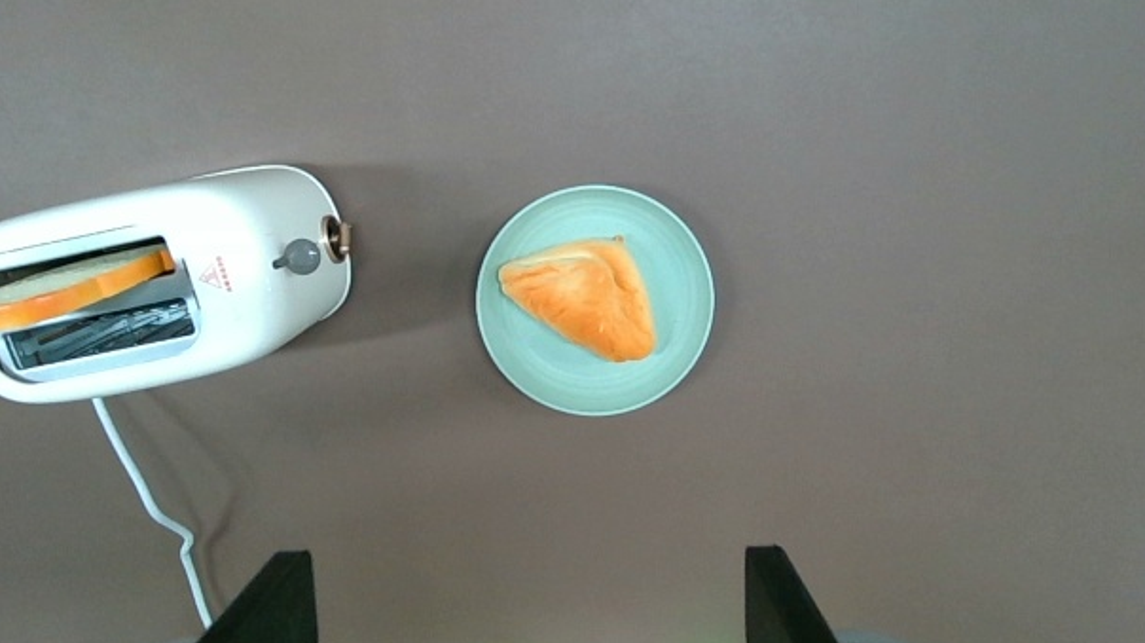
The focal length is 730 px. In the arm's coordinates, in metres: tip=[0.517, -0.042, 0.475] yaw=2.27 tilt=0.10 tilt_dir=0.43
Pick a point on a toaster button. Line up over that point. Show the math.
Toaster button: at (302, 257)
Going straight down, the gripper lands at: (588, 228)
Offset right in the picture ≈ -0.188 m
Offset up in the picture ≈ 0.003 m
Picture right, in the arm's axes = (cos(yaw), sin(yaw)) = (cos(2.27), sin(2.27)) = (-0.644, 0.765)
Picture up, in the arm's axes = (-sin(yaw), cos(yaw)) = (-0.765, -0.644)
Move = offset right × picture right + offset up × picture up = -0.188 × (-0.644, 0.765) + 0.003 × (-0.765, -0.644) = (0.119, -0.146) m
Goal = tip + move = (0.517, -0.042) + (0.119, -0.146) = (0.636, -0.188) m
Length of the move = √(0.119² + (-0.146)²) = 0.188 m
Lined up to begin with (within 0.02 m)? 0.188 ≥ 0.02, so no
